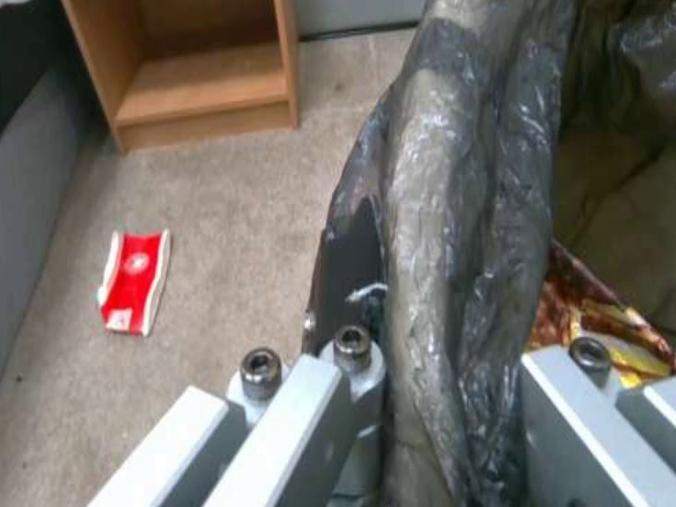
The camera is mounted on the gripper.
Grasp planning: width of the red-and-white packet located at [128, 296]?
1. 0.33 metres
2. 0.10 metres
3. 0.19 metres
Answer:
2. 0.10 metres
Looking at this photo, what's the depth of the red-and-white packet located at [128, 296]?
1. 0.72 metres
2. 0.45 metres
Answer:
1. 0.72 metres
